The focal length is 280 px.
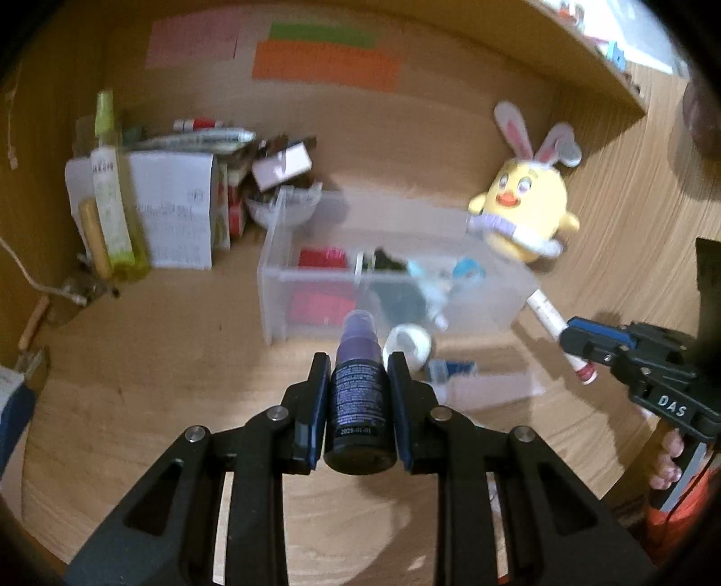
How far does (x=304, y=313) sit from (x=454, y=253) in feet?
0.85

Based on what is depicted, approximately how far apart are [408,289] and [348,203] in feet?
0.51

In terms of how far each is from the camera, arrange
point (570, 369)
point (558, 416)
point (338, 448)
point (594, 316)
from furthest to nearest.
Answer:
point (594, 316), point (570, 369), point (558, 416), point (338, 448)

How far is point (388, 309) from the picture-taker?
0.733 feet

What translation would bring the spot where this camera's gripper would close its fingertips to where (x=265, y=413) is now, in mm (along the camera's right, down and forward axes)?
(-30, 3, -53)

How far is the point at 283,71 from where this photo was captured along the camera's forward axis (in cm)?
28.1

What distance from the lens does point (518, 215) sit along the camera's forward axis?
0.36 m

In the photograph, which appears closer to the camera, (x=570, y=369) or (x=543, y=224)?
(x=570, y=369)

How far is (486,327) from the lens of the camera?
269mm

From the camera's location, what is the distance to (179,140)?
8.96 inches

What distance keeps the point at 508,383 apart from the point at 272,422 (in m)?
0.22

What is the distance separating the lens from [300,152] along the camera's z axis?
0.31 meters

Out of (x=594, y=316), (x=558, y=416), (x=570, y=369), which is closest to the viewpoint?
(x=558, y=416)

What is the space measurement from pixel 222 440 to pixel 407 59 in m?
0.46

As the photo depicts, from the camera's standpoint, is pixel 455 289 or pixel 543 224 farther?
pixel 543 224

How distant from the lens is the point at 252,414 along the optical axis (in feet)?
0.57

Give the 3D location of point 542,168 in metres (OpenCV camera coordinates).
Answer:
(0.288, -0.196, 0.339)

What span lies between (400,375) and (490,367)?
0.613 feet

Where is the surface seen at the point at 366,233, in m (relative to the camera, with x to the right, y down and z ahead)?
(0.008, -0.075, 0.347)

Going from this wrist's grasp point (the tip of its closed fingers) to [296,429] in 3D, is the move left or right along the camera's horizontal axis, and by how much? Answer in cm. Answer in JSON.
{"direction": "left", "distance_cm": 1.9}

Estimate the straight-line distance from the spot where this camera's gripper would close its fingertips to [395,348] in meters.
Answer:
0.09

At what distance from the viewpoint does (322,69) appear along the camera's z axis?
29.1cm

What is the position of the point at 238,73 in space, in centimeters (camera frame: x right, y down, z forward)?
(-16.8, -30.2, 26.5)

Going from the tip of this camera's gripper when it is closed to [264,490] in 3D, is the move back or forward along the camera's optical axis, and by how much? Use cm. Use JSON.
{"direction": "back", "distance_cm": 8.1}

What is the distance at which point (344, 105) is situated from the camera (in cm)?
33.4

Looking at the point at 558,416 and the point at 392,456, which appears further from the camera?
the point at 558,416

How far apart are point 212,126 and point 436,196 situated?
38.3cm
